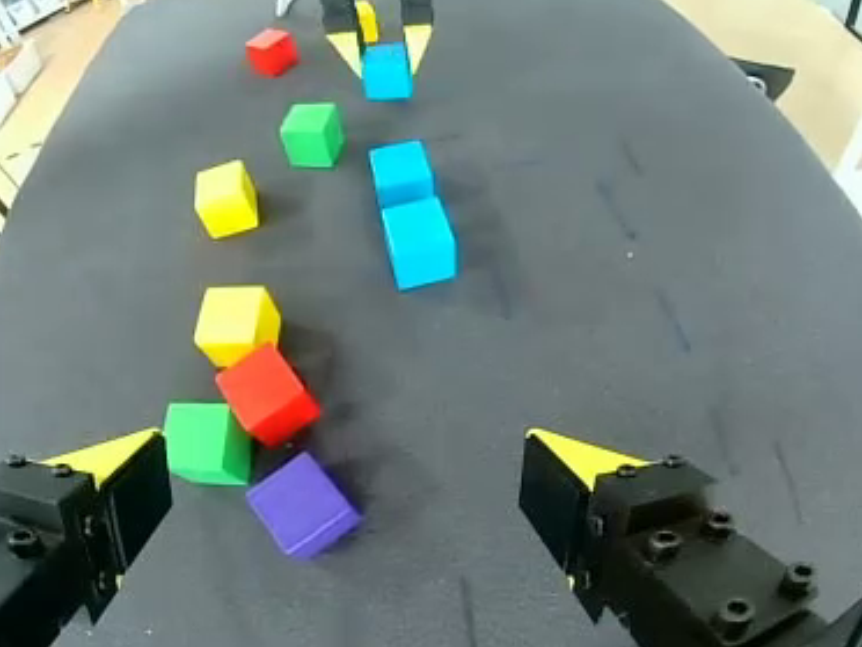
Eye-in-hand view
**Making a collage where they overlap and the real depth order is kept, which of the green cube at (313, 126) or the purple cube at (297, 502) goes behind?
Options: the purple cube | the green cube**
the green cube

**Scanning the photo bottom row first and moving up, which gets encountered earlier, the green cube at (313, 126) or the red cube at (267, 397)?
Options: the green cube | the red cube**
the red cube

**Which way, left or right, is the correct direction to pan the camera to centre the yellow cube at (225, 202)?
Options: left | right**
left

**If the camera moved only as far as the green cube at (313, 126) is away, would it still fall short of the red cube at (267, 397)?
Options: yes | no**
no

